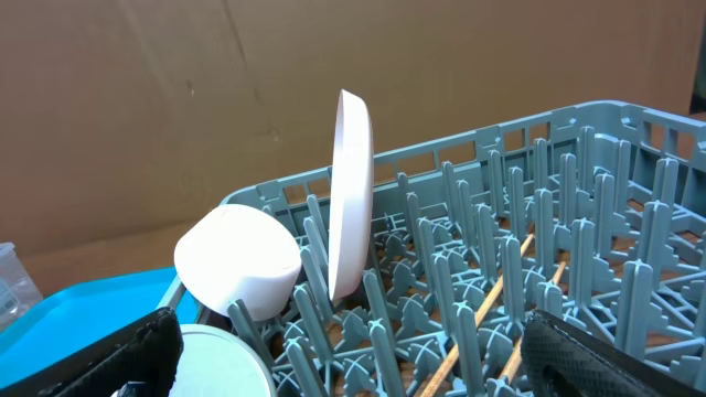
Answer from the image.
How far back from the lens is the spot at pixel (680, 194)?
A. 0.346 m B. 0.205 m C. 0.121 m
A

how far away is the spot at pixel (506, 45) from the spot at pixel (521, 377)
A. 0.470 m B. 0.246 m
A

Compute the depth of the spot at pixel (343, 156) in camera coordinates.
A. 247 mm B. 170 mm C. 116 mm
A

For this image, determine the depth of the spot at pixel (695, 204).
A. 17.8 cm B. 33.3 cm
B

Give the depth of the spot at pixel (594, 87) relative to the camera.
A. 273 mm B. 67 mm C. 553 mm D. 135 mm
C

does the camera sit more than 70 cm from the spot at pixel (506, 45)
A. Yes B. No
B

